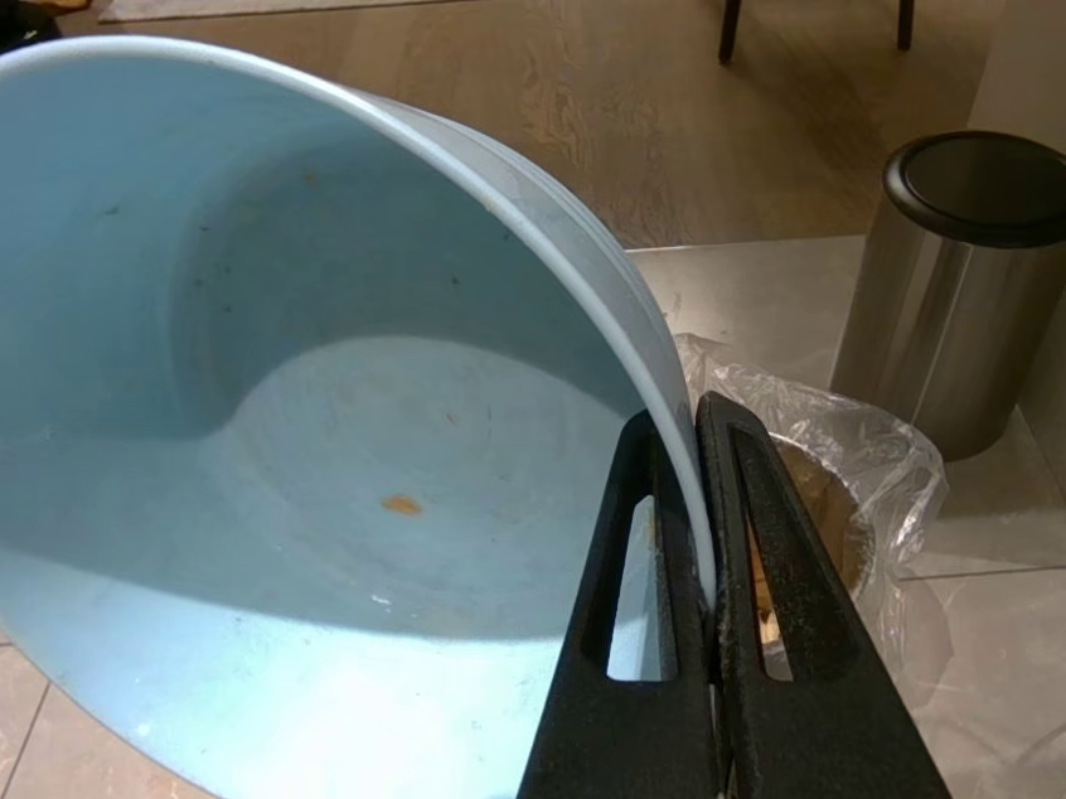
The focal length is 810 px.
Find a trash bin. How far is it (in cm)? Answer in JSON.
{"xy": [989, 206], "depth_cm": 77.1}
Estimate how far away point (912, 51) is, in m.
1.691
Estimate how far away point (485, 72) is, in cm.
168.6
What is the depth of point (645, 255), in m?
1.237
